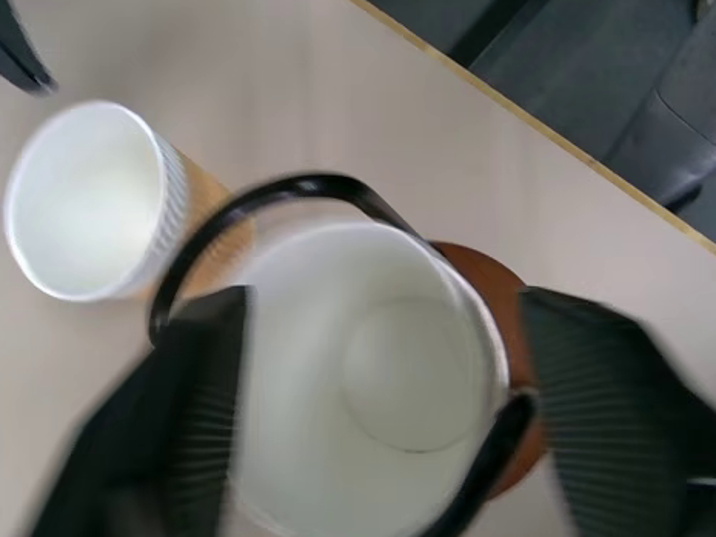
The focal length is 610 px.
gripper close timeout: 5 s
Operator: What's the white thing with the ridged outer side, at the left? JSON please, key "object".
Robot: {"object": "cup"}
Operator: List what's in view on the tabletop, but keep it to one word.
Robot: Cups
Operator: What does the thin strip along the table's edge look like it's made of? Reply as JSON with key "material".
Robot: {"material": "wood"}
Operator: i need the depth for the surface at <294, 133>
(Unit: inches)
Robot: Looking through the camera, the surface at <294, 133> is about 11.3 inches away.
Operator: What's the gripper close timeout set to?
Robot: The gripper close timeout is 5 s.
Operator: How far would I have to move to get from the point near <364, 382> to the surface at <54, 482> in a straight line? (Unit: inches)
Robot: The estimated distance from the surface at <54, 482> to the point near <364, 382> is 7.1 inches.
